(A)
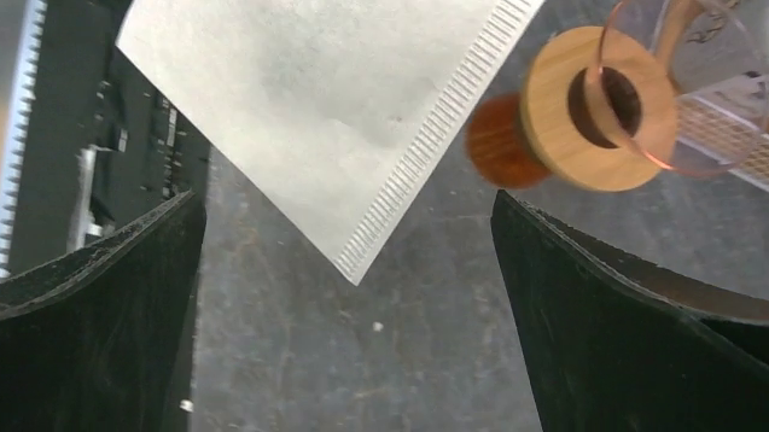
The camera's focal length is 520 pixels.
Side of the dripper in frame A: right.
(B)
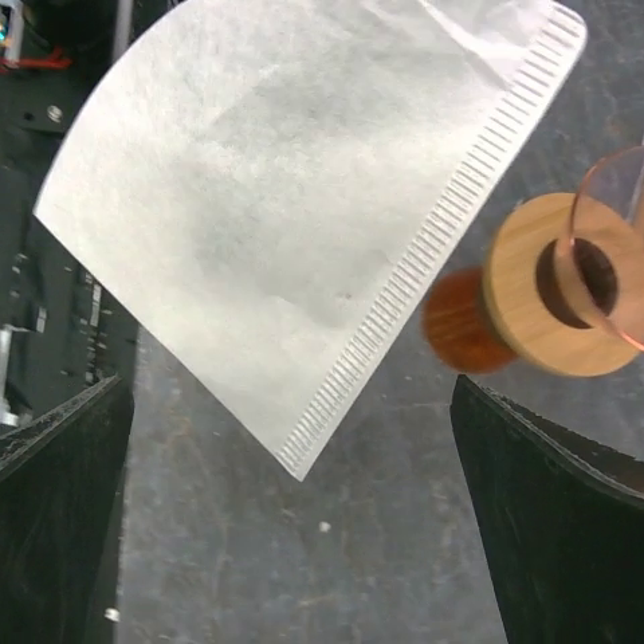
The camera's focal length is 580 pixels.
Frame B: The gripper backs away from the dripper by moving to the left.
